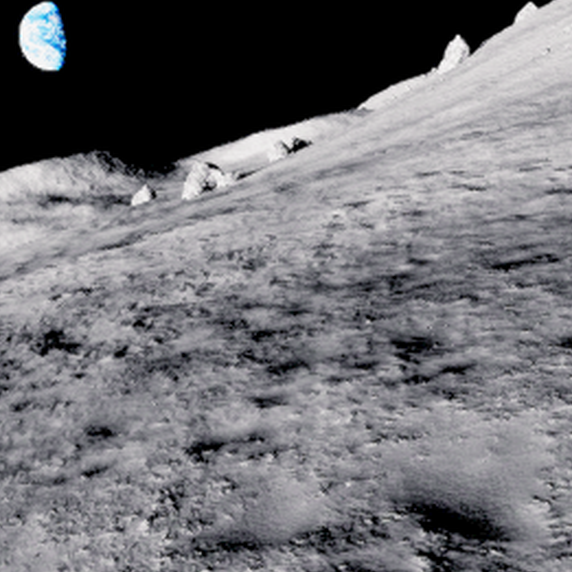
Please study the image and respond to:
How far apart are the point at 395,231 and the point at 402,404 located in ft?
35.5

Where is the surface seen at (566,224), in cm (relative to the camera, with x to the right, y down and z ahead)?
(520, -113, 1231)

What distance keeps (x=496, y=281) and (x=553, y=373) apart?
12.9 feet

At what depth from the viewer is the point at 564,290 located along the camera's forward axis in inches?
345

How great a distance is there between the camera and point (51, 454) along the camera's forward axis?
9163 millimetres

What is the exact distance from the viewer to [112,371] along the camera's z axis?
12561 mm

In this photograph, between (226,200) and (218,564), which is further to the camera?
(226,200)

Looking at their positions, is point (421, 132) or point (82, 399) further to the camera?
point (421, 132)

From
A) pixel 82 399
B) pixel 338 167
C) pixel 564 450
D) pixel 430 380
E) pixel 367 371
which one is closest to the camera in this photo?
pixel 564 450

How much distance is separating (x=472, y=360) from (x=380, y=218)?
12.8 meters

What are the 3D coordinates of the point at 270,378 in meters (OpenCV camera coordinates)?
(-0.14, 1.19, 9.26)

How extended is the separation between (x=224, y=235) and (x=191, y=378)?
1784 cm

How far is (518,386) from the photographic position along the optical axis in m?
6.44

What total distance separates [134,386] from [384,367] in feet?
14.7

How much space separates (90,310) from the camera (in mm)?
20968

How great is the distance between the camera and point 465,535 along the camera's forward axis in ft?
14.9

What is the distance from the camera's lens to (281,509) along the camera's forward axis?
18.9ft

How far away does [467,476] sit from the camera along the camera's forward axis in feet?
17.1

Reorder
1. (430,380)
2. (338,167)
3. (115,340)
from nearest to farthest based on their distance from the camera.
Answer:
(430,380) → (115,340) → (338,167)

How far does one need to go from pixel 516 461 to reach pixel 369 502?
116 centimetres

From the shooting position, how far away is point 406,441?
6148mm

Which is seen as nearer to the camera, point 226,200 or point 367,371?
point 367,371

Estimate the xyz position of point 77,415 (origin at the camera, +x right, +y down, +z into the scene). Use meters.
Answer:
(-2.88, 1.83, 10.56)
